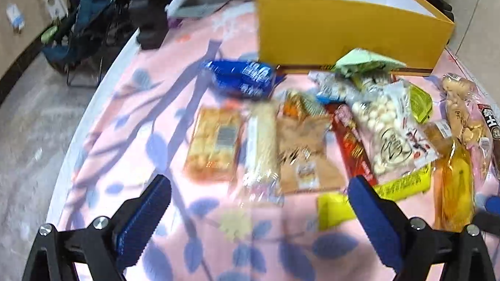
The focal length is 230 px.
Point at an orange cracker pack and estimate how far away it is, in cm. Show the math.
Pixel: (215, 144)
Edges: (190, 141), (239, 148)
Span in the image = √((239 − 190)² + (148 − 141)²) = 49 px
True span ≈ 4.9 cm
Depth = focal length × true span ÷ span in the image = 230 × 4.9 ÷ 49 = 23.0 cm
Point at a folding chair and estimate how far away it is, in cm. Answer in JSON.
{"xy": [90, 19], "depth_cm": 122.2}
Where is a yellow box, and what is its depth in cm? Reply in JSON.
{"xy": [350, 34], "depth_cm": 27.0}
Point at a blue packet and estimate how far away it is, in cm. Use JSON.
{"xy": [244, 78], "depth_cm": 23.9}
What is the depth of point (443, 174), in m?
0.198
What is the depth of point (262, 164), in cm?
20.4
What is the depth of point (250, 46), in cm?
37.7
